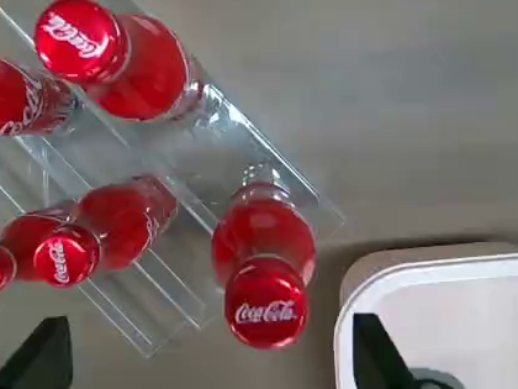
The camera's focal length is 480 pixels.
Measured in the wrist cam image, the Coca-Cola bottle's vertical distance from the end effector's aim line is 1.4 centimetres up.
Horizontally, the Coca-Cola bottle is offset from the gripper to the right.
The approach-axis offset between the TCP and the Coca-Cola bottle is 1.1 centimetres.
